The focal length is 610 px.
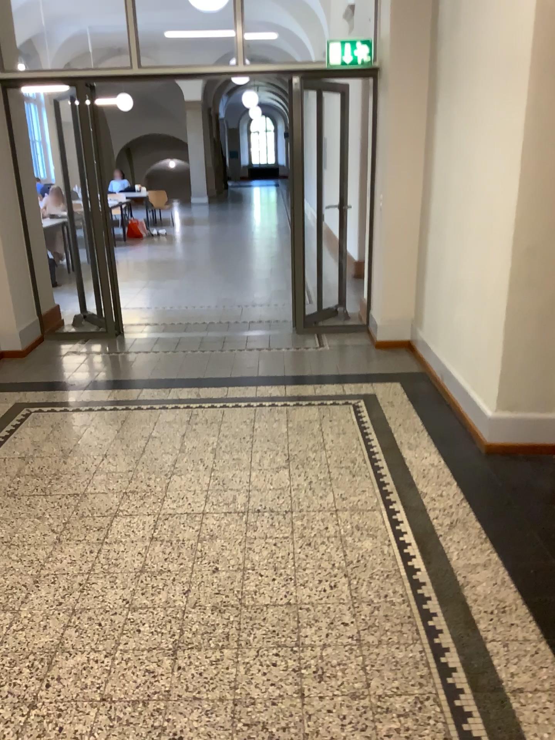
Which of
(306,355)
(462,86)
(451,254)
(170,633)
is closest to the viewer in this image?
(170,633)

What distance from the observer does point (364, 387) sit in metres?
4.27

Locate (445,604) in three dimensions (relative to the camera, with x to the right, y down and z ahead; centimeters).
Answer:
(60, 86, 219)

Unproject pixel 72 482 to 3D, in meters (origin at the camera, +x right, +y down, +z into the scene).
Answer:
(-1.02, 0.60, 3.08)

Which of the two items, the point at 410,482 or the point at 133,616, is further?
the point at 410,482

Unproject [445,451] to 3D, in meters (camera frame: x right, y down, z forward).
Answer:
(0.91, 0.48, 3.31)

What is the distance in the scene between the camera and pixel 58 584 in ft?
7.69

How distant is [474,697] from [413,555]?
673 mm

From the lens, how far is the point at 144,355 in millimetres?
4938

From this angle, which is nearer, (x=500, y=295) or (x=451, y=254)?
(x=500, y=295)

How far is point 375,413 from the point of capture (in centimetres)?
384

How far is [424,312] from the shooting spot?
4.75m

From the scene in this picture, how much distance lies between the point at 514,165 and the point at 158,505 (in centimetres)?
229

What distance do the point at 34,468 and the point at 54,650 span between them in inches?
54.4

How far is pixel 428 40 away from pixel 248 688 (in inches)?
171

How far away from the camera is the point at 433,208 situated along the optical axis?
14.8 feet

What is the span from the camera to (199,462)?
3.27 meters

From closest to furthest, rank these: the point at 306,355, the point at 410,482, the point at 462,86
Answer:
1. the point at 410,482
2. the point at 462,86
3. the point at 306,355

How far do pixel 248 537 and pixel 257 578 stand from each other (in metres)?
0.27

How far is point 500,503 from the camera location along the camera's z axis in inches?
110

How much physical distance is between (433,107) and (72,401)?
329cm

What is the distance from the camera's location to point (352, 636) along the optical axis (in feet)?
6.74

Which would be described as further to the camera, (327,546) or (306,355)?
(306,355)
